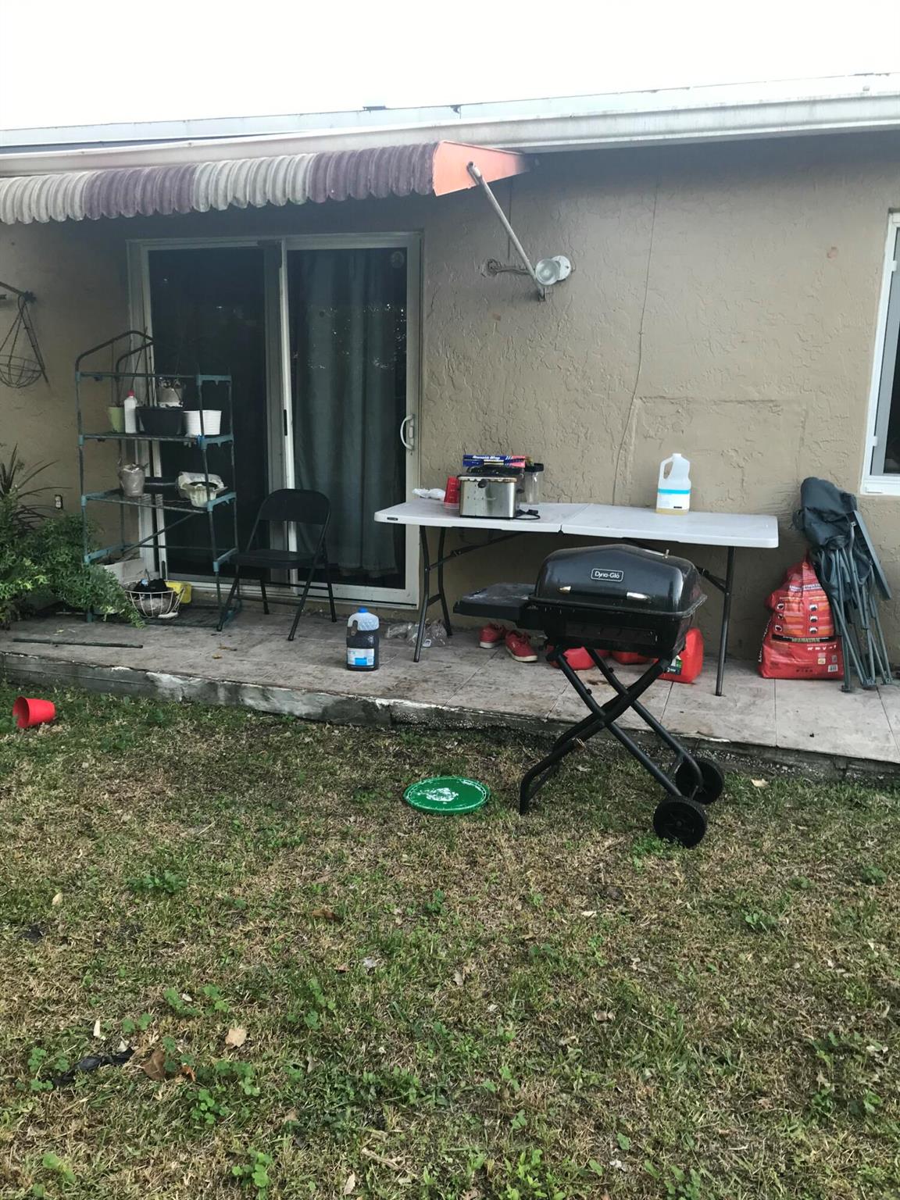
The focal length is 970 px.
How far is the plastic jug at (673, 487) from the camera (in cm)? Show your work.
Edge pixels: (676, 453), (672, 513)
Physical span: about 29.6 cm
Span in the image = sqrt((676 - 672)^2 + (513 - 453)^2) = 60 px
Depth = focal length * physical span / span in the image = 970 * 29.6 / 60 = 478.5 cm
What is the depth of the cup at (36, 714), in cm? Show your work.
Edge pixels: (12, 713), (56, 713)
Physical span: about 19.1 cm
Span in the image = 56 - 12 = 44 px
Depth = focal length * physical span / span in the image = 970 * 19.1 / 44 = 421.1 cm
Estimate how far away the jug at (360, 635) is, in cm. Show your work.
Edge pixels: (363, 608), (361, 671)
Physical span: about 30.3 cm
Span in the image = sqrt((363 - 361)^2 + (671 - 608)^2) = 63 px
Depth = focal length * physical span / span in the image = 970 * 30.3 / 63 = 466.5 cm
